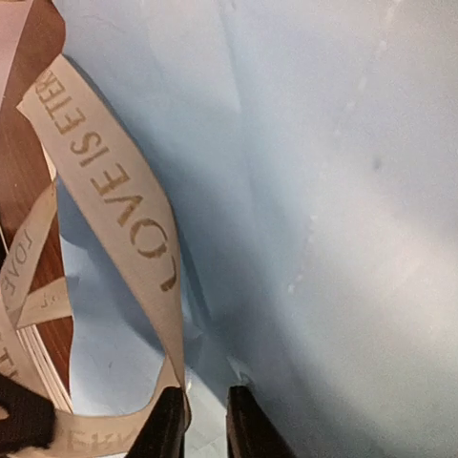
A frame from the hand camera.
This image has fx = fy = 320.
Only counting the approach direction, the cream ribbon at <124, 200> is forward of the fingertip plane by 4.5 cm.
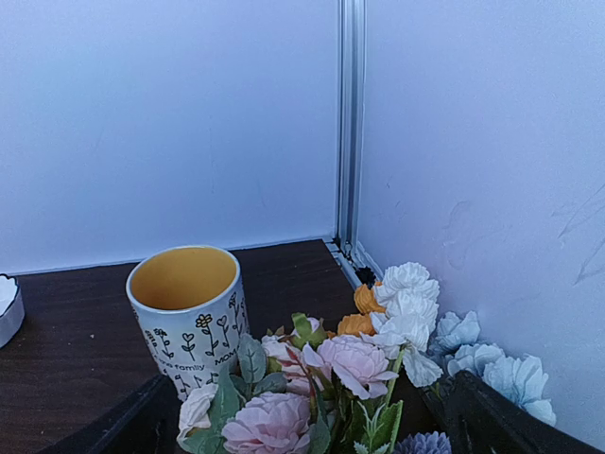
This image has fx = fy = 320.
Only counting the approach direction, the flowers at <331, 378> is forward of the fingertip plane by 6.6 cm.
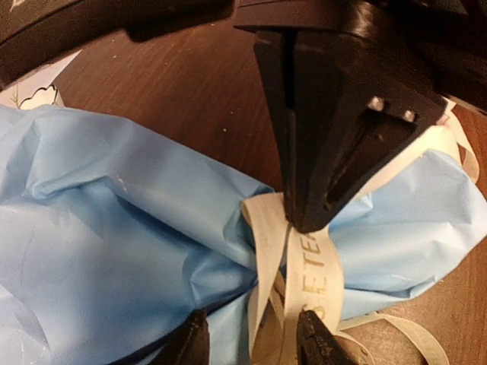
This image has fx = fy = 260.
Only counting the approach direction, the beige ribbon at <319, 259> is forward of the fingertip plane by 1.9 cm.
